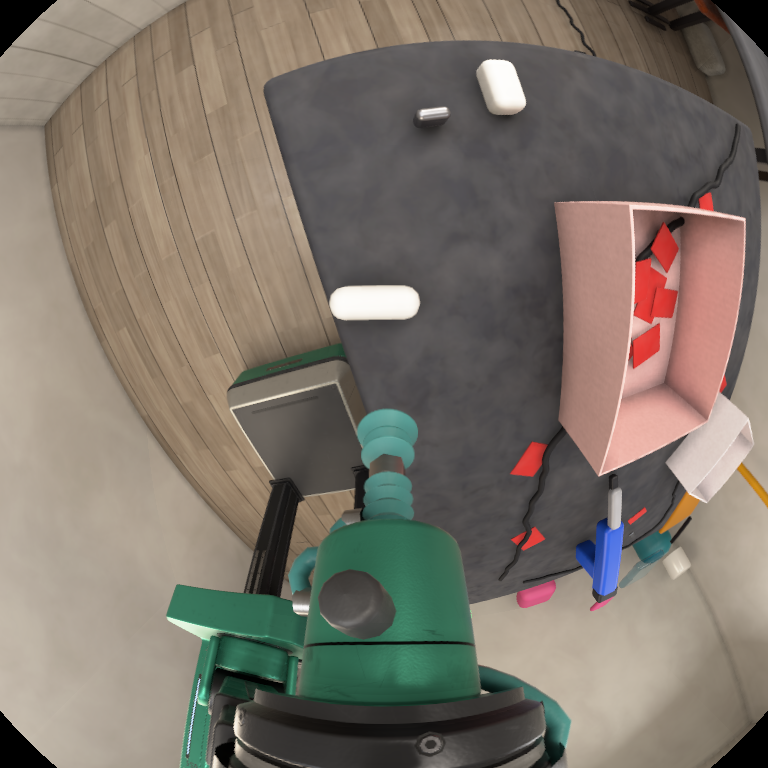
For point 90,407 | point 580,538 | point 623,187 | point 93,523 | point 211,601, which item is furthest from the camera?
point 90,407

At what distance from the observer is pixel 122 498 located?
988 mm

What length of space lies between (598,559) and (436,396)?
1.910ft

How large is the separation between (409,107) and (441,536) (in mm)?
335

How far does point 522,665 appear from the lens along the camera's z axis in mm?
1377

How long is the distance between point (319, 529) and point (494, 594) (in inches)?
48.21

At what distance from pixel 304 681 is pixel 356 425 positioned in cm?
95.2

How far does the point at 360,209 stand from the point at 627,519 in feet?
3.16

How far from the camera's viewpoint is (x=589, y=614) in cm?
150.5

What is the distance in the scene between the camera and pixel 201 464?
1416 mm

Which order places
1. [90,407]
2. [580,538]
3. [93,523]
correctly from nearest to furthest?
[580,538], [93,523], [90,407]

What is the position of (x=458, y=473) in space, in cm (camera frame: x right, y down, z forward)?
(11.4, 13.7, 44.4)

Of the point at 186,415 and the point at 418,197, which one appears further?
the point at 186,415

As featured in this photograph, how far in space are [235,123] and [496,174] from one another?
3.289ft

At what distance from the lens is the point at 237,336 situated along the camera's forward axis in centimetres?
106.9

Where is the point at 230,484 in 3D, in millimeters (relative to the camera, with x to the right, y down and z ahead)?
(-860, 563, 1492)

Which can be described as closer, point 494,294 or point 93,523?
point 494,294

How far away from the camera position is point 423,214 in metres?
0.27

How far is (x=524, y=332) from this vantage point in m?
0.33

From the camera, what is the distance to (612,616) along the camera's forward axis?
4.568ft

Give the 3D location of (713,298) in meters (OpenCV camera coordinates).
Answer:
(0.444, -0.115, 0.222)

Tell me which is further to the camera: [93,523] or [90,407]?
[90,407]

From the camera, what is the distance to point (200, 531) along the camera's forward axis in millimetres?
1449
